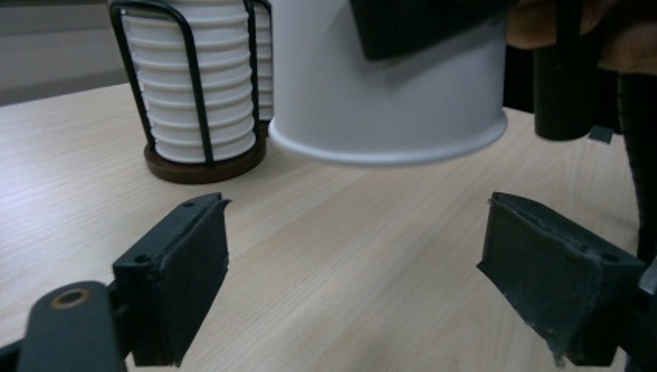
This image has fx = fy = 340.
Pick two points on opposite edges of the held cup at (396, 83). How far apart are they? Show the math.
Physical size ≈ 7.0 cm
Edges: (274, 81), (502, 86)
Size in pixels = √((502 − 274)² + (86 − 81)²) = 228 px
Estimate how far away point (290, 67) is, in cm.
9.8
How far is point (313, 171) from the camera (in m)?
0.292
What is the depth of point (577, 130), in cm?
15.2
